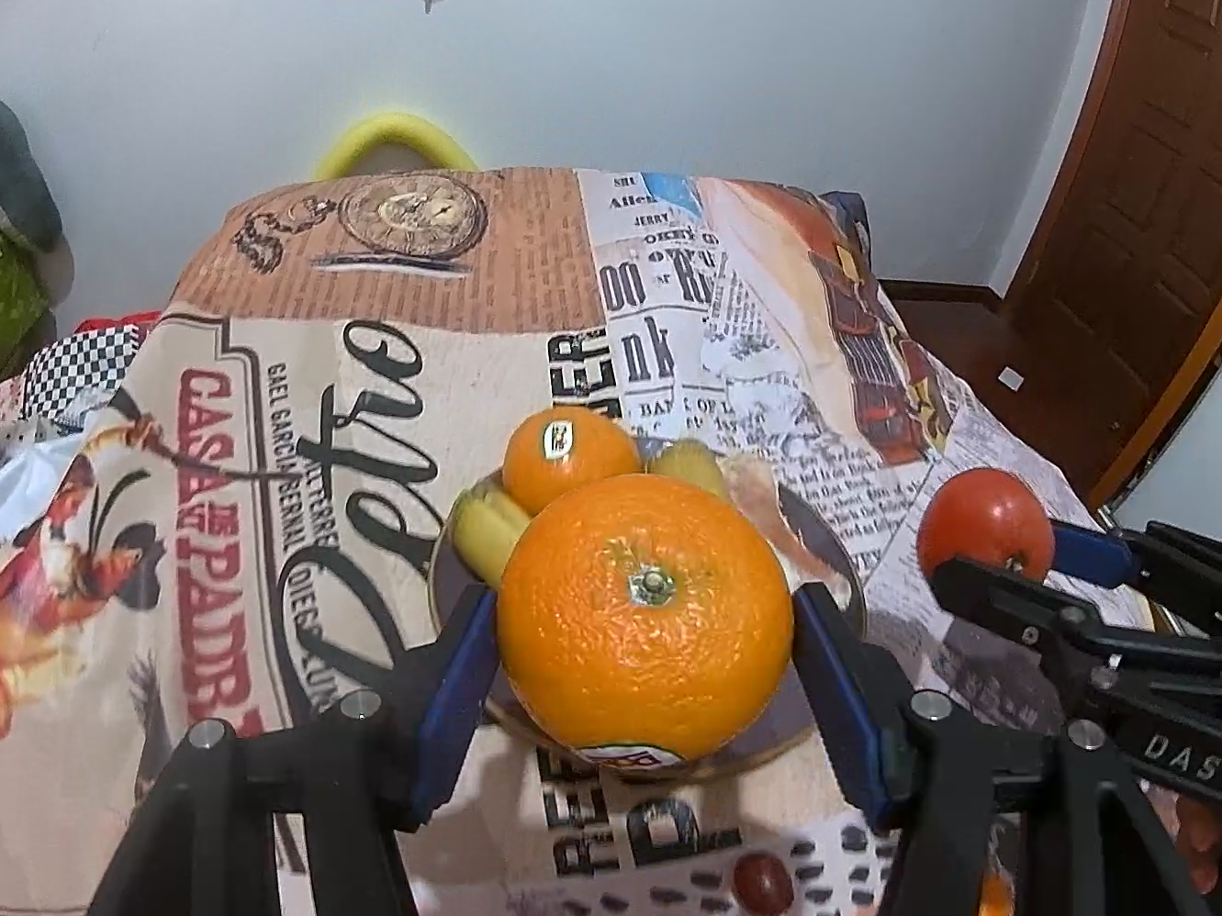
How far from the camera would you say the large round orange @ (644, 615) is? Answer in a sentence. The large round orange @ (644, 615) appears at a camera distance of 9.5cm.
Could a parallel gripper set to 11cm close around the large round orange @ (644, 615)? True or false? True.
